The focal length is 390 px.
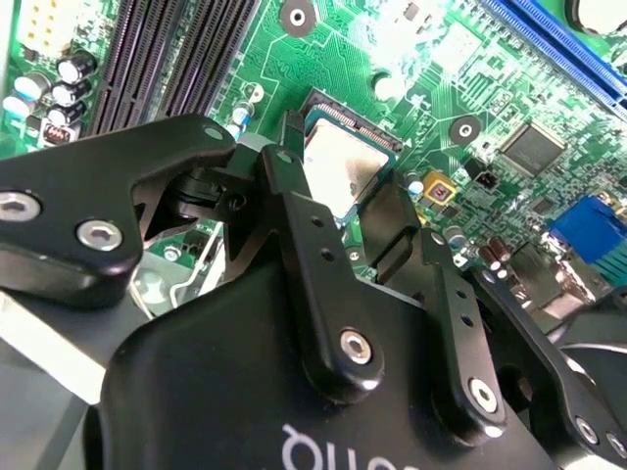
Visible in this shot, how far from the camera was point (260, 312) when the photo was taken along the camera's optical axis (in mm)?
72

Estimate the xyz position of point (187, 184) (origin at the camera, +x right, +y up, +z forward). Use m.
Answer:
(-0.033, 0.013, 0.105)

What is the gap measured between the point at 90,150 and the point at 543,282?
175mm

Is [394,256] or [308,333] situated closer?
[308,333]

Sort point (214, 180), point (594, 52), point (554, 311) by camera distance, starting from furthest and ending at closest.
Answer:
point (554, 311) > point (594, 52) > point (214, 180)

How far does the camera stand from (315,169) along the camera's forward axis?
15.2 cm

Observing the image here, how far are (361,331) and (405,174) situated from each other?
10.5 centimetres

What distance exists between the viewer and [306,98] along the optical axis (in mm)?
141

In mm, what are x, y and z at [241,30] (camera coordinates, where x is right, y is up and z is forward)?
(-23, 66, 125)

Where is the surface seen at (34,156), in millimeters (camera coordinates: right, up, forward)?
(-50, 14, 70)

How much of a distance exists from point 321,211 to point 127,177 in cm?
4.4

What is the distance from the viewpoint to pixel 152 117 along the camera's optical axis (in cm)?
14.5

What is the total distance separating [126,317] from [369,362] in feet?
0.141

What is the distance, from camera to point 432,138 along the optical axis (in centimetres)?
15.2

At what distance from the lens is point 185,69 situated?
132mm

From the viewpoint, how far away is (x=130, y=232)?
0.222 ft

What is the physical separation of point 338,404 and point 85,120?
0.143 metres

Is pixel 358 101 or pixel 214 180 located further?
pixel 358 101

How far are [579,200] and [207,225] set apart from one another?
0.166 metres

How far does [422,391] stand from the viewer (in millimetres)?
76

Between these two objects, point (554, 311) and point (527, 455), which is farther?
point (554, 311)

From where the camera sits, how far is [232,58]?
0.429 feet

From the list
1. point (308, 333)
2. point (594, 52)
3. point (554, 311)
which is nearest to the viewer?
point (308, 333)
